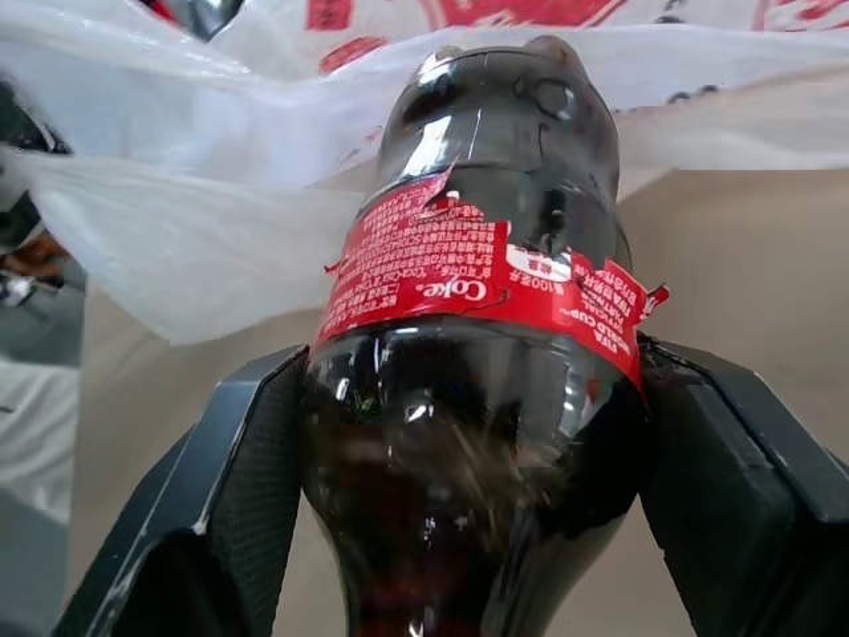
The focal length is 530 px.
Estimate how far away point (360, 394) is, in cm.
7.2
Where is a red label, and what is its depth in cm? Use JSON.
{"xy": [419, 255], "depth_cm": 7.8}
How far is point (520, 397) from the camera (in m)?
0.068
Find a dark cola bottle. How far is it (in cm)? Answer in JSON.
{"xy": [479, 437], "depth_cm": 6.7}
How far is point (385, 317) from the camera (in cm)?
7.5
